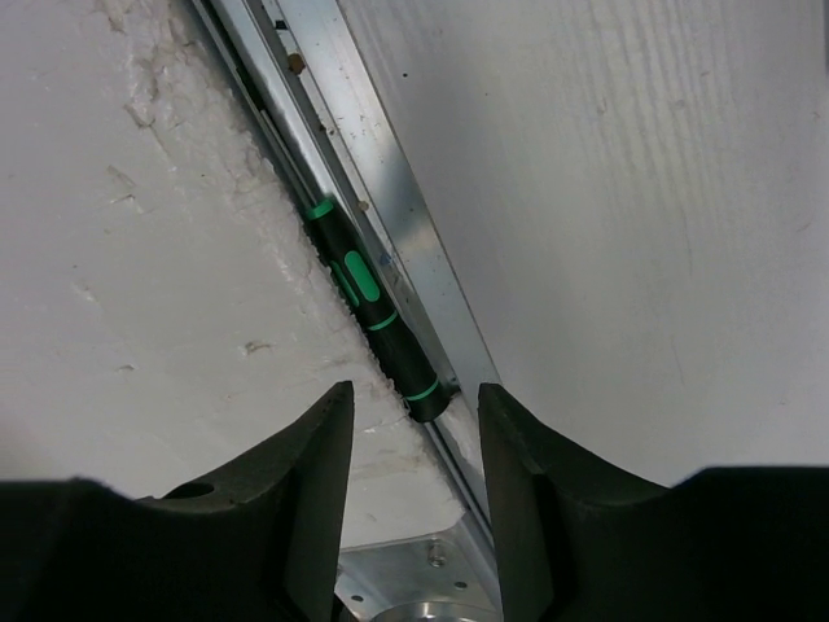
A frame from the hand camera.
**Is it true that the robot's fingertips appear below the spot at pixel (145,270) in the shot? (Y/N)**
Y

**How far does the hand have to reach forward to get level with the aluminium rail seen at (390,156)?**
5.7 centimeters

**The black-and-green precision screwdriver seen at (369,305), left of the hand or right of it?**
Left

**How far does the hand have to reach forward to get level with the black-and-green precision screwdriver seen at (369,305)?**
4.4 centimeters

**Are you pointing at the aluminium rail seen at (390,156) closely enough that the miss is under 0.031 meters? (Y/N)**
N

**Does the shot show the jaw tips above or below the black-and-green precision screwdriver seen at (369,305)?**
Below

